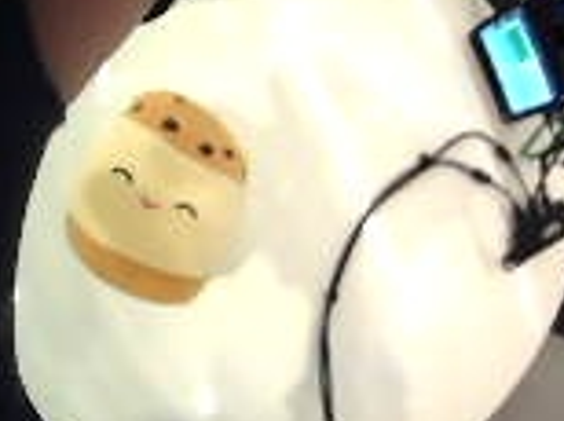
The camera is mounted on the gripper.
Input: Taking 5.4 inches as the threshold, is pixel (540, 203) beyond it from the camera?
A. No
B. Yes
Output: B. Yes
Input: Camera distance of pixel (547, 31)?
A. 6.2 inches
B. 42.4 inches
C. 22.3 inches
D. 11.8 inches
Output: A. 6.2 inches
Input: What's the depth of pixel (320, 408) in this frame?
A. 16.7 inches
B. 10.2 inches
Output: B. 10.2 inches
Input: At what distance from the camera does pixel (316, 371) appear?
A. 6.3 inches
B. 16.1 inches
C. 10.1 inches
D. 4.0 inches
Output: C. 10.1 inches
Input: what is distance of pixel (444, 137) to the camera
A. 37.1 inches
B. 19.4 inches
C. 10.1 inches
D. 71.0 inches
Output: C. 10.1 inches
